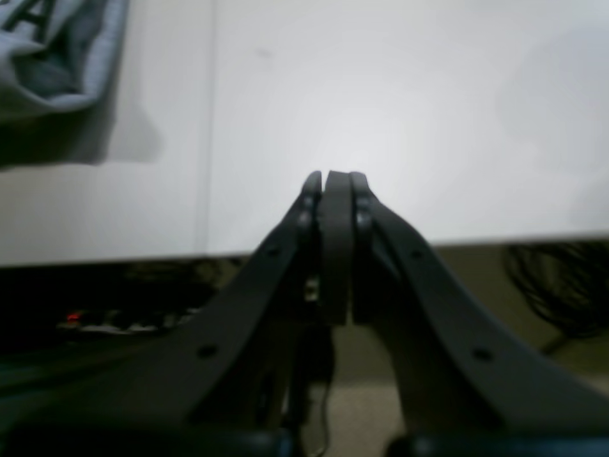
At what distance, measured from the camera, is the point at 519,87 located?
180 millimetres

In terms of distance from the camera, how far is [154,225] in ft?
0.712

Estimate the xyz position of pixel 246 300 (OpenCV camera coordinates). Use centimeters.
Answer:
(-1.1, 1.4, 6.8)

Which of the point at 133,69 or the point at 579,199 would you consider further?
the point at 133,69

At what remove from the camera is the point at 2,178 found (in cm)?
24.5

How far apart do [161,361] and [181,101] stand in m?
0.204

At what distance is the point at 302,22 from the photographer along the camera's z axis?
220 millimetres

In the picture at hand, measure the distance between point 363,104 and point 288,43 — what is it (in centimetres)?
6.3

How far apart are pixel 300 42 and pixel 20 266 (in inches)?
8.63

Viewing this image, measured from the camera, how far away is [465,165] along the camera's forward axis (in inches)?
7.18

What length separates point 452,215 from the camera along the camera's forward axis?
0.180 meters

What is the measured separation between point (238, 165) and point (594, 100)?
200mm

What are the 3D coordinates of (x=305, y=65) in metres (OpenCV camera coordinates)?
(0.001, -0.099, 0.215)

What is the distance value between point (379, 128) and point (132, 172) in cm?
15.1

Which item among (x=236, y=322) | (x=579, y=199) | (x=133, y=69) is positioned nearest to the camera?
(x=236, y=322)

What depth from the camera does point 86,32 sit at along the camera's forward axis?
0.239 metres

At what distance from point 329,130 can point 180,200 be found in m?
0.097

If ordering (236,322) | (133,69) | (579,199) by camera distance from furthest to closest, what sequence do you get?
(133,69)
(579,199)
(236,322)

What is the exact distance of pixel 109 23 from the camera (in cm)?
24.2

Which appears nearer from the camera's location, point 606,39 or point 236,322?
point 236,322

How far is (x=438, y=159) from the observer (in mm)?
187

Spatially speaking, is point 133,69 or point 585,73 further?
point 133,69

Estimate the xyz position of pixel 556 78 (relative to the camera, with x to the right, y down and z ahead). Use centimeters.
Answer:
(13.7, -8.2, 17.6)
